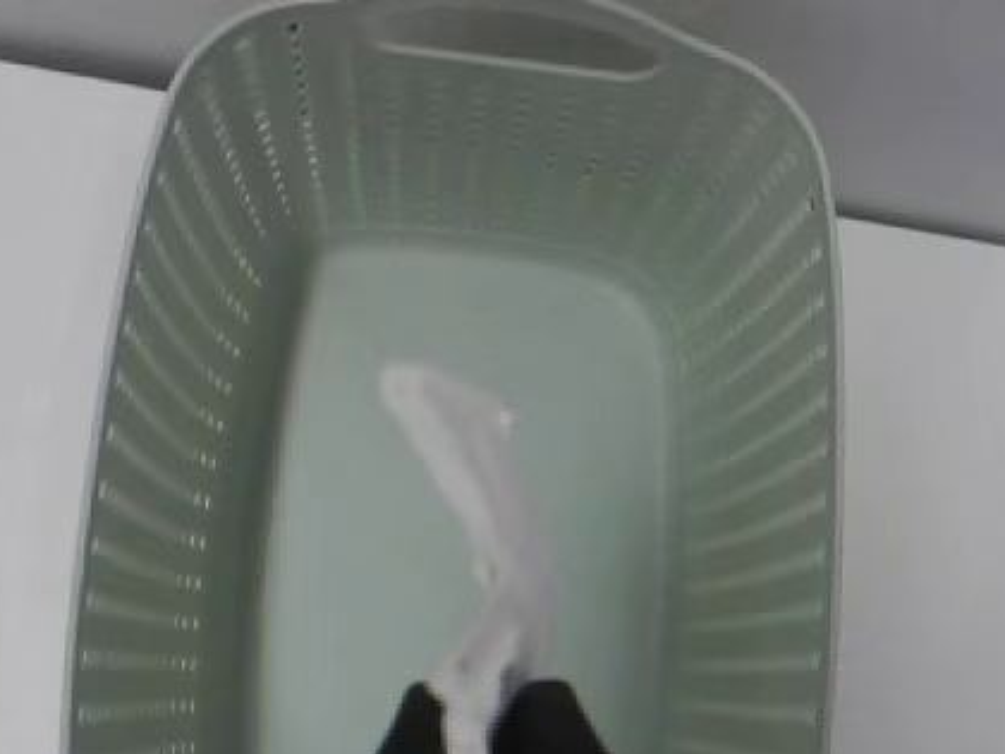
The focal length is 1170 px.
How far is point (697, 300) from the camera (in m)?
0.33
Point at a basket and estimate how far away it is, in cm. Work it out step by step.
Location: (118, 549)
Endpoints: (84, 499), (836, 499)
Size in pixels = 836 - 84 = 752 px
True size ~ 16.4 cm
Distance from the camera = focal length * true size / size in pixels = 1170 * 16.4 / 752 = 25.5 cm
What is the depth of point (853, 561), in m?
0.33
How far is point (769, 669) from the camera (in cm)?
28.1
